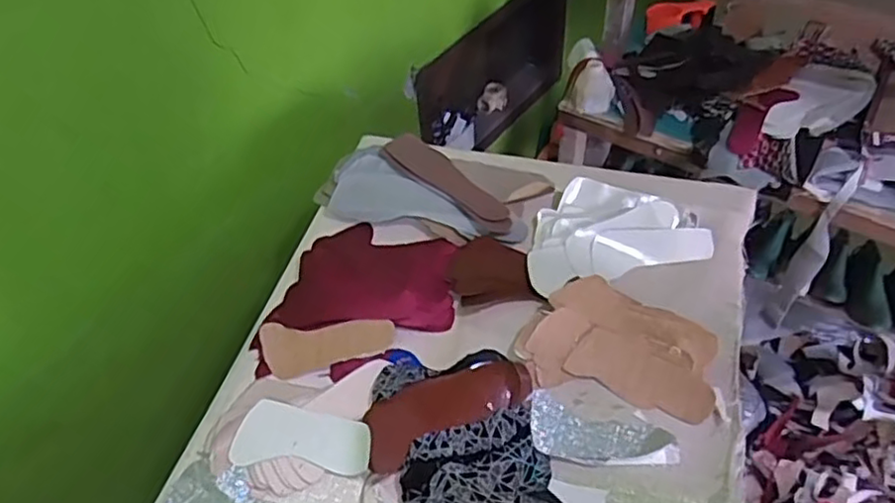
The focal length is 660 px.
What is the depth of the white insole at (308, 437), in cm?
73.8
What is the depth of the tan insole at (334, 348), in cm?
82.8
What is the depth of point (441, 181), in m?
0.984
